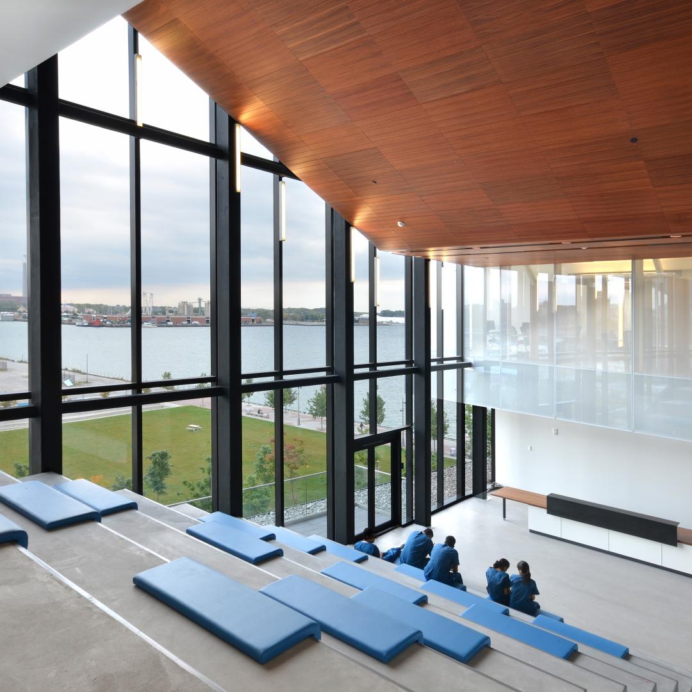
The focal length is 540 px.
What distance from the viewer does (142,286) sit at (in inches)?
268

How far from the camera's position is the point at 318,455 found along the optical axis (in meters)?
9.30

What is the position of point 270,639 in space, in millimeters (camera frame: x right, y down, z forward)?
(-380, 1482, 2748)

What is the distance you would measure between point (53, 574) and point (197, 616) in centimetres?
86

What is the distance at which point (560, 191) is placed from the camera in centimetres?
582

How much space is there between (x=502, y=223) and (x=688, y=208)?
2.00 m

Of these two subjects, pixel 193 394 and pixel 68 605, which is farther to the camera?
pixel 193 394

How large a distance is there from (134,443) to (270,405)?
2.28 meters

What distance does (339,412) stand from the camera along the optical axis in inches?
367

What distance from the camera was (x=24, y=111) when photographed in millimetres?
5695

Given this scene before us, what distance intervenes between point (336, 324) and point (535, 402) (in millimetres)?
3990

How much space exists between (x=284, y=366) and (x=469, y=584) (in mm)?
4456

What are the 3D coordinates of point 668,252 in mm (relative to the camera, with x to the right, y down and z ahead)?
(4480, -1303, 7566)

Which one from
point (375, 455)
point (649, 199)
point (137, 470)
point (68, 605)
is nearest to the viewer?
point (68, 605)

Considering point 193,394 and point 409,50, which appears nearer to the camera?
point 409,50

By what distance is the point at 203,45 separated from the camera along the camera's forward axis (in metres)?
5.08

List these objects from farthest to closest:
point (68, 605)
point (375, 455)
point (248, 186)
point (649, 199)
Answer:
point (375, 455), point (248, 186), point (649, 199), point (68, 605)

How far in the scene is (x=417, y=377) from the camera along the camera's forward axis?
1123cm

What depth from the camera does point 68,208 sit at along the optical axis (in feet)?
20.2

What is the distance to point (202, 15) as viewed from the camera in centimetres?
470

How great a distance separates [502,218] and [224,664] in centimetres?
571

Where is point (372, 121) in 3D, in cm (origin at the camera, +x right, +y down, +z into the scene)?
(27, -227, 552)

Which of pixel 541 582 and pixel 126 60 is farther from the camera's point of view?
pixel 541 582
